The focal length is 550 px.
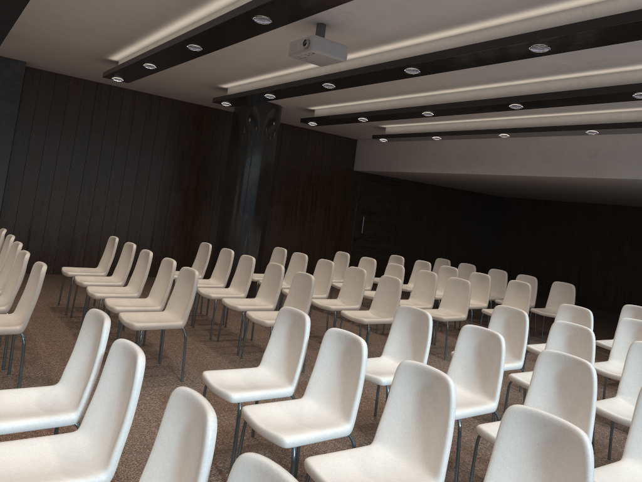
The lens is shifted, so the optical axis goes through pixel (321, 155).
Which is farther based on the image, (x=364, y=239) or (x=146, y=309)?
(x=364, y=239)

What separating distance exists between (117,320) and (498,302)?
18.4 ft

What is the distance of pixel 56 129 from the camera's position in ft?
28.6

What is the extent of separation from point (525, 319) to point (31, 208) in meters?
7.32

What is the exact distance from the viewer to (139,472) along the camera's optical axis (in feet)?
9.99

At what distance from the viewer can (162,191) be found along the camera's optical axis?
9.72m

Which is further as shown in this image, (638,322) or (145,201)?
(145,201)

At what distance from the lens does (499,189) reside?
12441 millimetres

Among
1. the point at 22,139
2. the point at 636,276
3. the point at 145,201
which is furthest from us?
the point at 636,276

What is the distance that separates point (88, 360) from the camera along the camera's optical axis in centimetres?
285

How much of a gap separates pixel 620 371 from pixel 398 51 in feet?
11.6

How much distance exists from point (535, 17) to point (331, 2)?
1557mm

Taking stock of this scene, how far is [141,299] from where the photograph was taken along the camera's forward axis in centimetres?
535

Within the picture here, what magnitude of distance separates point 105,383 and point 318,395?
4.03 ft

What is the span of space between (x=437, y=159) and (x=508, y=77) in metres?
4.62

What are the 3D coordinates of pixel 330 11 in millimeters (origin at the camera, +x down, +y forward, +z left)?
(-1172, 4461, -74)

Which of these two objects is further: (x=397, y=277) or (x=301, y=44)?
(x=397, y=277)

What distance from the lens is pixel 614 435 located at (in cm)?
457

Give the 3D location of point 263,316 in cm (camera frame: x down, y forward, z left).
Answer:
(156, 534, 56)

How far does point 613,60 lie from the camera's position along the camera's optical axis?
15.7ft

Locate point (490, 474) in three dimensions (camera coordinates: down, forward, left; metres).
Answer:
(1.28, 2.21, -0.68)

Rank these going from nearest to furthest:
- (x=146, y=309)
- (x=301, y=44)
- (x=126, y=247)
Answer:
(x=301, y=44) → (x=146, y=309) → (x=126, y=247)

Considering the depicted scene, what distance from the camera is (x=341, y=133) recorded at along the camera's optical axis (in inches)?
456
